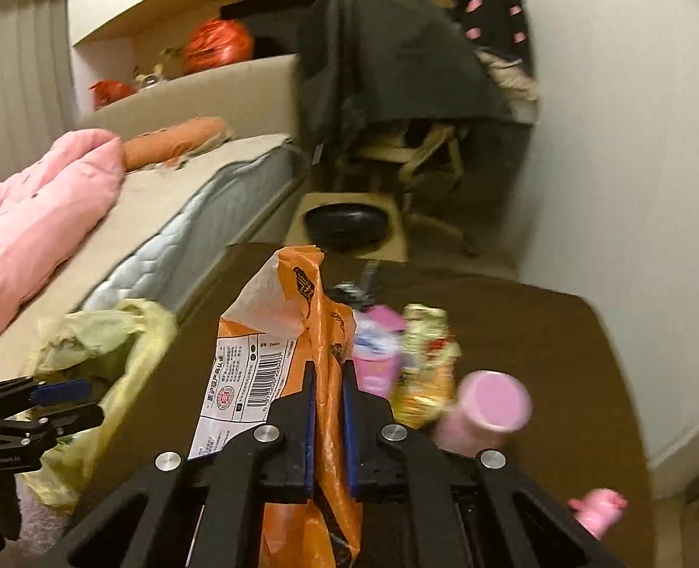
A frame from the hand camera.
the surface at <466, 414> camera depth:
19.3 cm
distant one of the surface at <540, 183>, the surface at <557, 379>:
the surface at <540, 183>
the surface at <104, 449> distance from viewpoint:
19.3 cm
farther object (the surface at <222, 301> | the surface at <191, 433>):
the surface at <222, 301>
